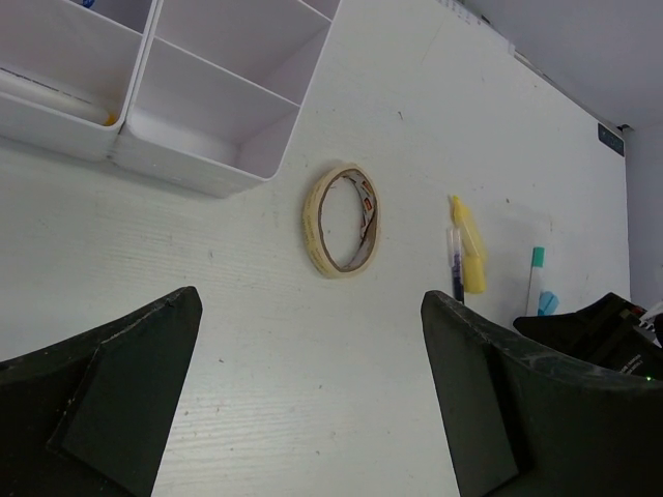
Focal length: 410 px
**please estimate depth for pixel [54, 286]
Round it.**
Pixel [54, 286] sits about 25 cm away.

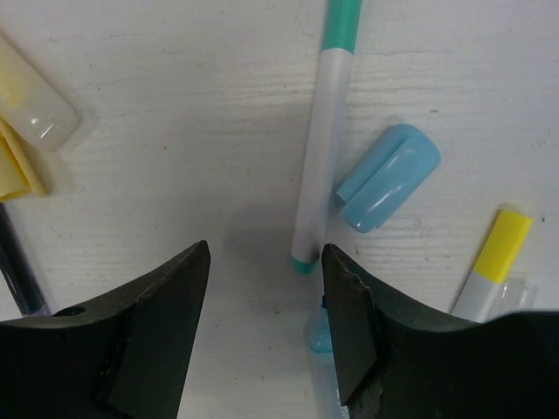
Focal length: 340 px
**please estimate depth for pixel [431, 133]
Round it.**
Pixel [431, 133] sits about 14 cm away.

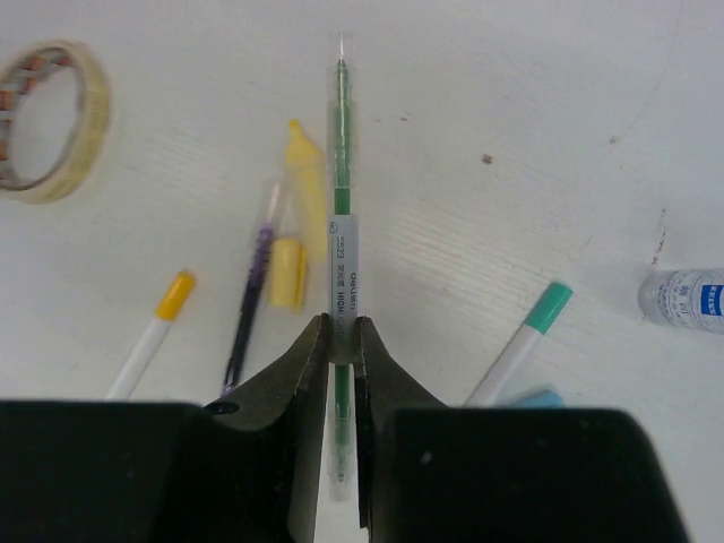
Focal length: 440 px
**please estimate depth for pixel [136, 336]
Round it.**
Pixel [136, 336] sits about 28 cm away.

